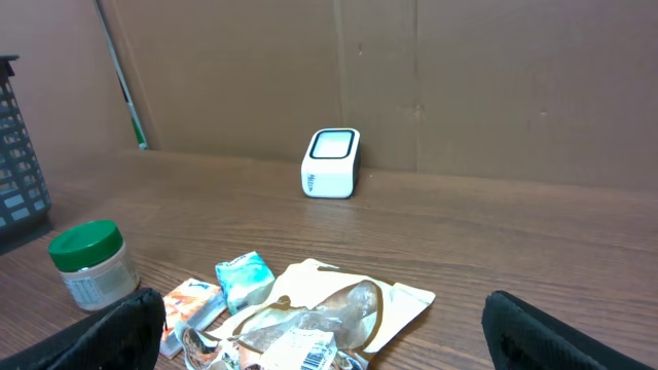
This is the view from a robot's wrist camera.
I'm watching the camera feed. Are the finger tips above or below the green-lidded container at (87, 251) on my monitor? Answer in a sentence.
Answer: In the camera image, the finger tips are below the green-lidded container at (87, 251).
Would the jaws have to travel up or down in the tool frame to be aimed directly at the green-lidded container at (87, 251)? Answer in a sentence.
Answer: To aim directly at the green-lidded container at (87, 251), the end effector must shift, in its own frame, down.
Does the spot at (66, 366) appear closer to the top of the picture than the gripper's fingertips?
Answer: Nope.
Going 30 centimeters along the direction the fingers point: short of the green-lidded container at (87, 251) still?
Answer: nope
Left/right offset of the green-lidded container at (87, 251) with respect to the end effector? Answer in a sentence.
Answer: The lateral offset of the green-lidded container at (87, 251) from the gripper fingertips is 25.1 centimeters to the left.
